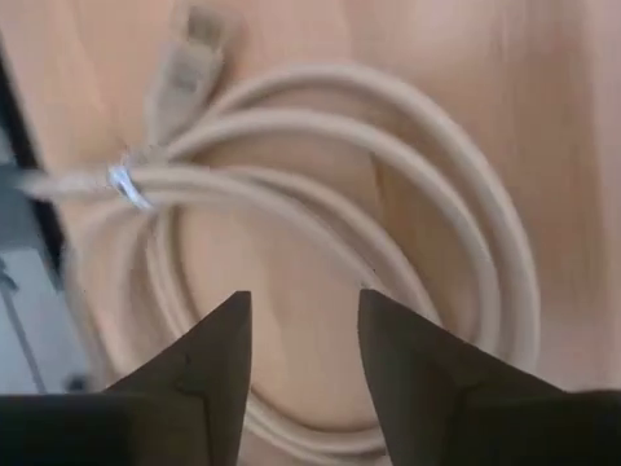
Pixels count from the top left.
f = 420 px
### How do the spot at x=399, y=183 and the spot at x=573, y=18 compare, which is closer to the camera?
the spot at x=573, y=18

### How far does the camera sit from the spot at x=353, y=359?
0.141 meters

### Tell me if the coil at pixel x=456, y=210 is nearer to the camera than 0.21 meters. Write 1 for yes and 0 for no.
1

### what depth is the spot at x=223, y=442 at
0.066 meters

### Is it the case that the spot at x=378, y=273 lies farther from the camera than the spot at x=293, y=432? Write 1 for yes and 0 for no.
0

